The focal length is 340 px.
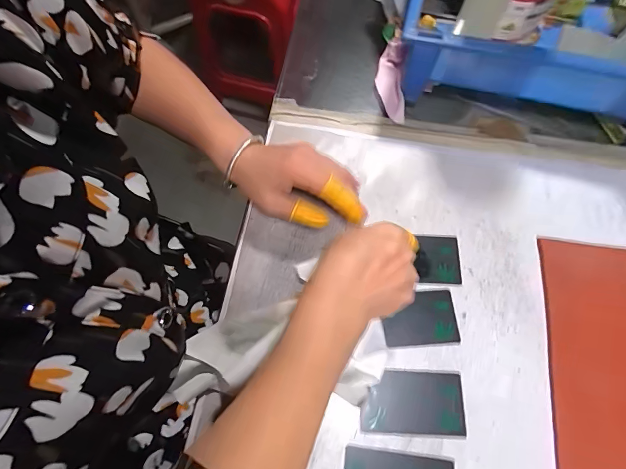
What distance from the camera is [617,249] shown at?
0.325 metres

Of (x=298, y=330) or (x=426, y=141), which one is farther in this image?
(x=426, y=141)

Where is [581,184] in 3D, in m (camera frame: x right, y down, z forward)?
(0.285, -0.053, 0.357)

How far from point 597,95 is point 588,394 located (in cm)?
28.2

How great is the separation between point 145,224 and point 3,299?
0.081 metres

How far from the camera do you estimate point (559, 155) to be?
0.371 m

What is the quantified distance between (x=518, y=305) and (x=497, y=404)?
9.0 centimetres

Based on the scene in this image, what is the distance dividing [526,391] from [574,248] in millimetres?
147

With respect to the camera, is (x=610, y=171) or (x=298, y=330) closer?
(x=298, y=330)

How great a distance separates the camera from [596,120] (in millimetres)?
379

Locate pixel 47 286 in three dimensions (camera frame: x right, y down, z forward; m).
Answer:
(-0.123, 0.024, 0.157)

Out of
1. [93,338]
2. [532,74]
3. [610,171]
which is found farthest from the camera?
[610,171]

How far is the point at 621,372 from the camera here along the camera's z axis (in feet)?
0.950

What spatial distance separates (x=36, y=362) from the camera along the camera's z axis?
151 mm

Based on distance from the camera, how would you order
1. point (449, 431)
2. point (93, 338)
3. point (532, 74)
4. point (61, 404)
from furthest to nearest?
1. point (532, 74)
2. point (449, 431)
3. point (93, 338)
4. point (61, 404)

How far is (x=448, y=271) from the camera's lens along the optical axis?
1.063ft

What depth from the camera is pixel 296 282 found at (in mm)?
319

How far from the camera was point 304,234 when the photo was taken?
13.18 inches

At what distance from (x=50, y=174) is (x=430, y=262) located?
0.297 metres

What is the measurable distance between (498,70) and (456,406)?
0.316 meters

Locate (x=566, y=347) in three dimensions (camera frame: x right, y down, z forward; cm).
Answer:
(22.8, 10.2, 30.3)

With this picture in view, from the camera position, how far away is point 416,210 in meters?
0.345

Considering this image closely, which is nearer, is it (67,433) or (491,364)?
(67,433)
